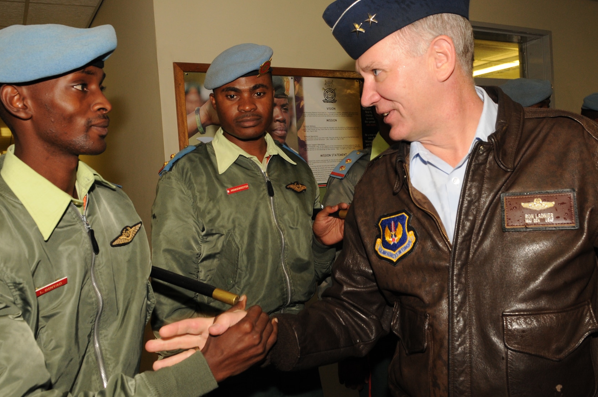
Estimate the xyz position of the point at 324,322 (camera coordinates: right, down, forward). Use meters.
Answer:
(0.08, 0.39, 1.43)

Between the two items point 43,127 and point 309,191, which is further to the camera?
point 309,191

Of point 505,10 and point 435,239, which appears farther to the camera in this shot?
point 505,10

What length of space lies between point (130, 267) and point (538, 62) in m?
4.62

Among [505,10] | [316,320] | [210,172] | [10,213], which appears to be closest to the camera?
[10,213]

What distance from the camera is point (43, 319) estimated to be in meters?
1.15

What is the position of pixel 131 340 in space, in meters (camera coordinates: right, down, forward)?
(-0.50, 0.42, 1.36)

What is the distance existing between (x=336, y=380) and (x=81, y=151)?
2524mm

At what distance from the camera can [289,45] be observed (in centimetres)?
310

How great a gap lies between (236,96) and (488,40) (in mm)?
3371

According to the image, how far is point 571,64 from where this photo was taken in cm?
474

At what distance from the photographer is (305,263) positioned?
2015 millimetres

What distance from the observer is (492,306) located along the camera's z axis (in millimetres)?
1100

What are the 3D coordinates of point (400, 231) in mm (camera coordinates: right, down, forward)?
(281, 91, 1264)

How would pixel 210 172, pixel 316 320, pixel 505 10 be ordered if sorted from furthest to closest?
pixel 505 10 → pixel 210 172 → pixel 316 320

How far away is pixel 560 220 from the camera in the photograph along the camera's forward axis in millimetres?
1077

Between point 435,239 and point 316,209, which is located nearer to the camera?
point 435,239

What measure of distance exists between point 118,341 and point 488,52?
4366mm

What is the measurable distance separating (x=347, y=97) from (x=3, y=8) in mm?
3143

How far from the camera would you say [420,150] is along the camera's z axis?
136 cm

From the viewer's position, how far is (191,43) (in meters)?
2.75

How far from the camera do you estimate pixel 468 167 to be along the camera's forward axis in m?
1.18

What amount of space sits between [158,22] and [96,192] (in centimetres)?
160
